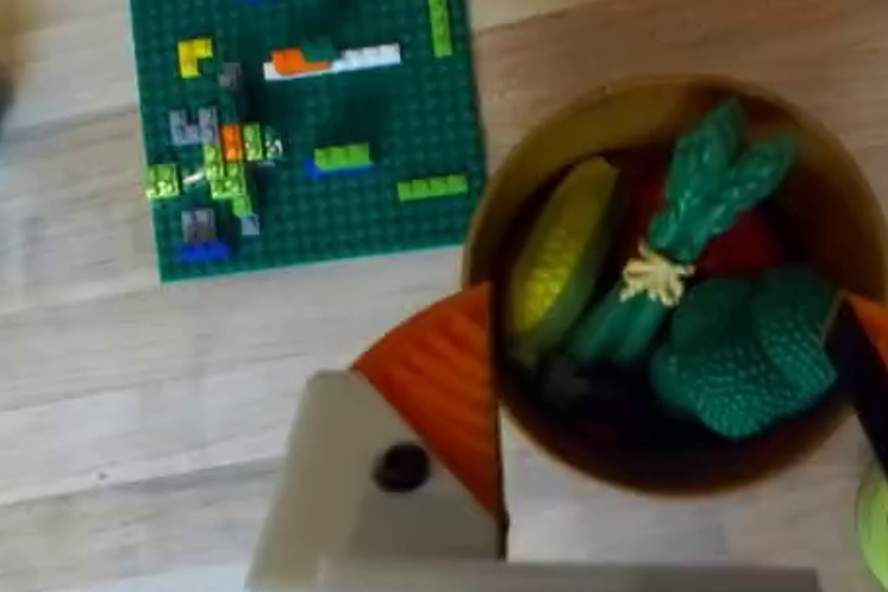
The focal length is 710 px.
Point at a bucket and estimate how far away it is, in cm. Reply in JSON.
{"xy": [846, 196], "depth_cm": 24.3}
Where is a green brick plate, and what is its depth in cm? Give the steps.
Location: (309, 108)
Endpoints: (140, 122), (477, 91)
Size in the image = √((477 - 140)² + (122 - 91)²) = 338 px
True size ≈ 17.2 cm
Depth = focal length × true size / size in the image = 710 × 17.2 / 338 = 36.1 cm
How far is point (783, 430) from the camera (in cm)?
23.8
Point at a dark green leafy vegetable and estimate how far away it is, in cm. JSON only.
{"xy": [713, 172], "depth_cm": 23.7}
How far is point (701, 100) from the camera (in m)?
0.256
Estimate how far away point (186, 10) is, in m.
0.364
